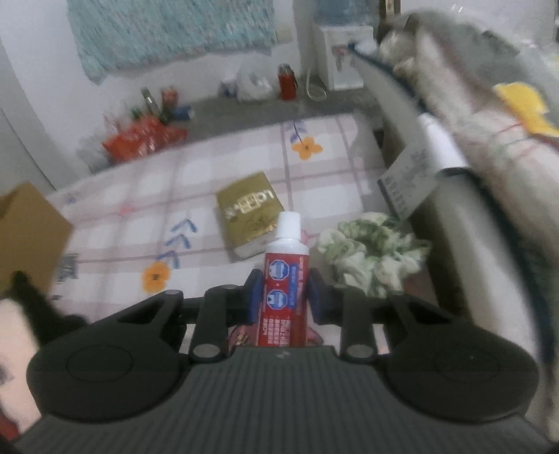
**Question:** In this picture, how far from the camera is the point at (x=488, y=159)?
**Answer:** 11 cm

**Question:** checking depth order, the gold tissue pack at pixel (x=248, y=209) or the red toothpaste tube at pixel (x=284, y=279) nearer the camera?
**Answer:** The red toothpaste tube

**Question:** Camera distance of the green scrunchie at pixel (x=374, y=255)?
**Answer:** 17 cm

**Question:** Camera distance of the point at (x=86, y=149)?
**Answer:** 111 cm

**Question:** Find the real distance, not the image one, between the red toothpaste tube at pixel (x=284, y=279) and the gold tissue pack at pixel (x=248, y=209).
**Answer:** 11 cm

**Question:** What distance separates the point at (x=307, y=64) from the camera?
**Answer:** 133 cm

